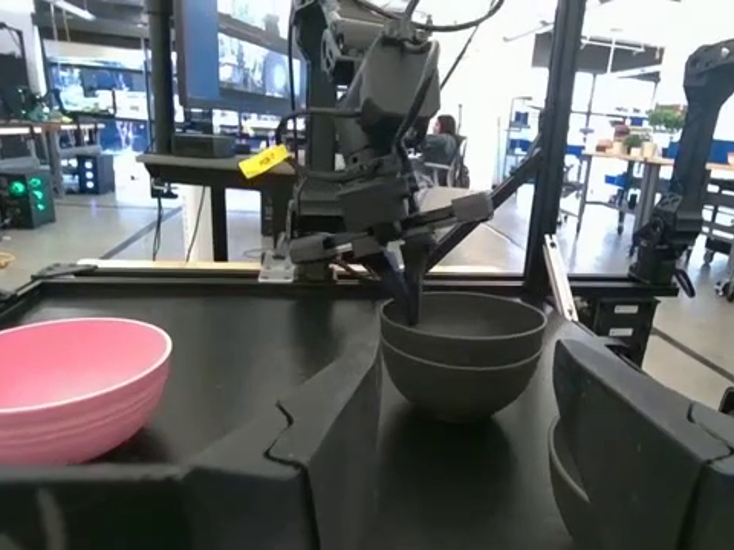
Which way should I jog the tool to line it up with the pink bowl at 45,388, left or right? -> Left.
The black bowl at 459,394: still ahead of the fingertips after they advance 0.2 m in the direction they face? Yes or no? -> Yes.
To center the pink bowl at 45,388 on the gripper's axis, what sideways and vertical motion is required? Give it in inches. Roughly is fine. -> 13 in to the left, then 6 in down.
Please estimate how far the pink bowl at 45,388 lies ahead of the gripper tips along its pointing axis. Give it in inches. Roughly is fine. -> 10 in.
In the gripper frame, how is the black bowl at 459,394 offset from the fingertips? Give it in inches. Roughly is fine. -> 1 in to the right, then 7 in down, then 10 in forward.
